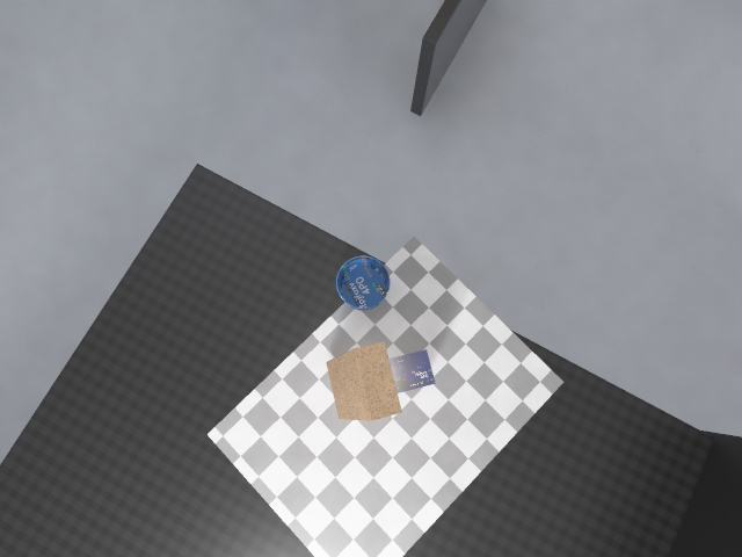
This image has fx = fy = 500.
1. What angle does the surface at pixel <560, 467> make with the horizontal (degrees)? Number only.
0
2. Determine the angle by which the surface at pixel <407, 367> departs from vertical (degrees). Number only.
90
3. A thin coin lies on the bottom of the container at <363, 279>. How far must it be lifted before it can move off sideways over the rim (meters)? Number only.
0.06
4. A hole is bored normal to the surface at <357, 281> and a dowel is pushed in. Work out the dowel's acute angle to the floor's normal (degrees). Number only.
0
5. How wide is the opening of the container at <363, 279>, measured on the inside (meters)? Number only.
0.10
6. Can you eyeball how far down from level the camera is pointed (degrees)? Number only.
79
